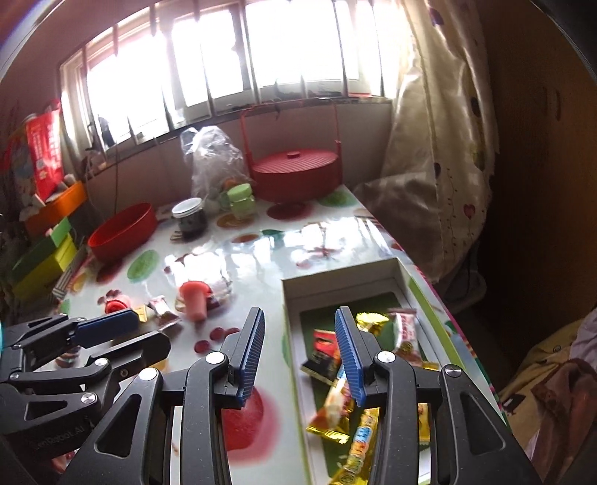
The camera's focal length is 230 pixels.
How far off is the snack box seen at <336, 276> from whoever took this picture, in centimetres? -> 26.8 centimetres
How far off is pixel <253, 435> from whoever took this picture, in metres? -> 0.157 metres
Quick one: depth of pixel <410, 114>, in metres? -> 0.555 metres
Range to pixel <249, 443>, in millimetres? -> 150 millimetres
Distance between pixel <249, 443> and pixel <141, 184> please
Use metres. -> 0.757 metres
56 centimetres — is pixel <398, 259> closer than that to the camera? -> yep
